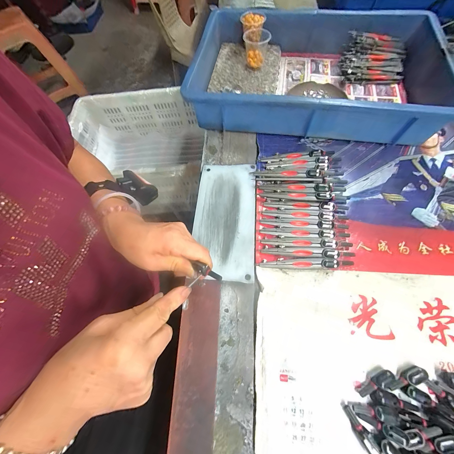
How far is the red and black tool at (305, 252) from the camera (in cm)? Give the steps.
Opposite edges: (256, 251), (353, 252)
Physical size parallel to the image plane: about 13.6 cm
Size in the image = sqrt((353 - 256)^2 + (252 - 251)^2) = 97 px
Focal length: about 210 px
Distance = focal length * physical size / size in the image = 210 * 13.6 / 97 = 29.4 cm
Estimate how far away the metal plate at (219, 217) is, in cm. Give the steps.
Opposite edges: (223, 165), (223, 280)
Physical size parallel to the image plane: about 18.1 cm
Size in the image = 280 - 165 = 115 px
Distance = focal length * physical size / size in the image = 210 * 18.1 / 115 = 33.1 cm
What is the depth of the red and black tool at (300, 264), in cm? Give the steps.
Opposite edges: (259, 263), (354, 263)
Physical size parallel to the image plane: about 13.1 cm
Size in the image = 354 - 259 = 95 px
Distance = focal length * physical size / size in the image = 210 * 13.1 / 95 = 29.0 cm
